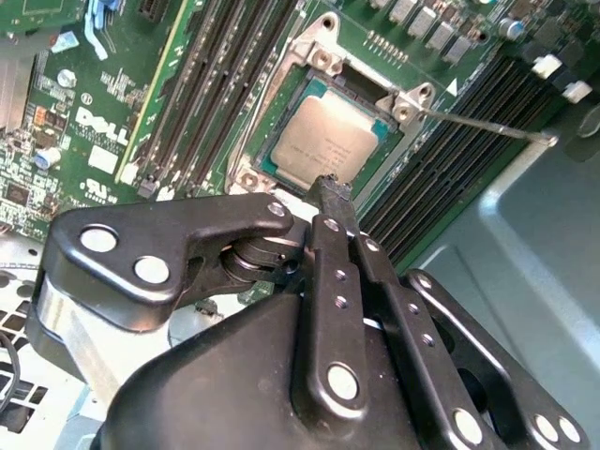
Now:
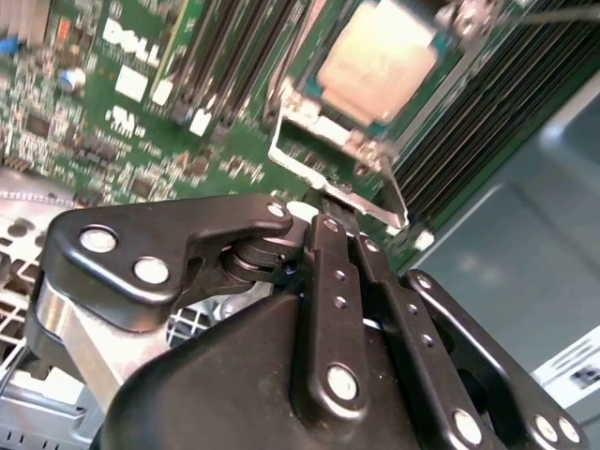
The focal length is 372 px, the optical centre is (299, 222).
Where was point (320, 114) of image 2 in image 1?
[275, 187]
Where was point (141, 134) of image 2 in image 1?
[113, 201]
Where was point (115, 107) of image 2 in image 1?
[88, 179]
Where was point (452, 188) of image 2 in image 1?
[403, 247]
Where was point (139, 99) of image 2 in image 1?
[110, 172]
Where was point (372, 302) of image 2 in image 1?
on the gripper
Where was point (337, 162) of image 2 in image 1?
hidden
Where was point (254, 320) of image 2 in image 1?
on the gripper
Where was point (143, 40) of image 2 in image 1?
[112, 125]
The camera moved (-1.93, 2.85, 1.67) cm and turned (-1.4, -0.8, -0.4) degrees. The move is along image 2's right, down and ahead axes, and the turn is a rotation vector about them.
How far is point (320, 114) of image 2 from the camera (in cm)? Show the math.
Same point in image 1: (275, 187)
Lens distortion: small
Without the rotation = (275, 187) rotated by (1.4, 0.8, 0.4) degrees = (280, 178)
Disparity in y = 178 - 114 = 64 px
Pixels from centre = 178 - 222 = -44 px
Depth = (focal length · move down - pixels from centre · move ahead) / disparity = (372 · 2.85 - (-44) · 1.67) / 64 = (1060.2 - (-73.48)) / 64 = 1133.68 / 64 = 17.7 cm
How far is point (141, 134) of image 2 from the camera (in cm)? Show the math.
Same point in image 1: (113, 201)
Lens distortion: small
Without the rotation = (113, 201) rotated by (1.4, 0.8, 0.4) degrees = (119, 191)
Disparity in y = 191 - 134 = 57 px
Pixels from centre = 191 - 222 = -31 px
Depth = (focal length · move down - pixels from centre · move ahead) / disparity = (372 · 2.85 - (-31) · 1.67) / 57 = (1060.2 - (-51.77)) / 57 = 1111.97 / 57 = 19.5 cm
